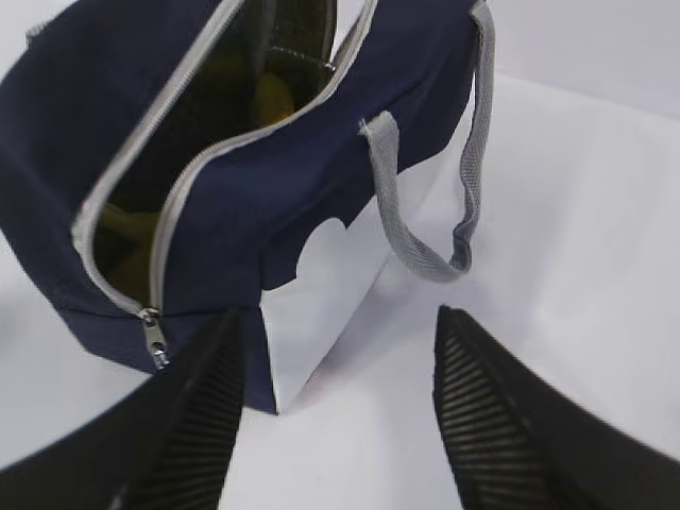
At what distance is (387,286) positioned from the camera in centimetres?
39.8

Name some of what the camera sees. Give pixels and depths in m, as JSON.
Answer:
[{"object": "open bag", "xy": [276, 201], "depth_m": 0.217}]

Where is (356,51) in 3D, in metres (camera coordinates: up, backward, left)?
(0.090, -0.254, -0.007)

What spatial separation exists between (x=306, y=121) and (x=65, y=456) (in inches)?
7.25

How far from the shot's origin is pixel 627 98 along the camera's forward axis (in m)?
0.543

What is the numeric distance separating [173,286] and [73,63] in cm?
10.6

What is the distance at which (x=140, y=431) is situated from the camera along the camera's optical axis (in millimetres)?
73

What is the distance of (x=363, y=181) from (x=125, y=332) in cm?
15.4

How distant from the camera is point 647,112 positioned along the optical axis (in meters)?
0.540

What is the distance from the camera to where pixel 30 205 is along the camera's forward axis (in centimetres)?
21.0

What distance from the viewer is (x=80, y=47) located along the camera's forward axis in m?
0.212

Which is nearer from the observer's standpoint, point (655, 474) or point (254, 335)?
point (655, 474)

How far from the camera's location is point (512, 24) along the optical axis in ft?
1.775

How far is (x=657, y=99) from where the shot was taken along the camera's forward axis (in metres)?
0.531

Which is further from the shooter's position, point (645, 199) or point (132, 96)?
point (645, 199)

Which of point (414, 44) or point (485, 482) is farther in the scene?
point (414, 44)

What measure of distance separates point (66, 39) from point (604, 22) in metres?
0.479

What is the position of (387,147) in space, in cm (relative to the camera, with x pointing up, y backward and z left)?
(3.8, -22.5, -1.9)
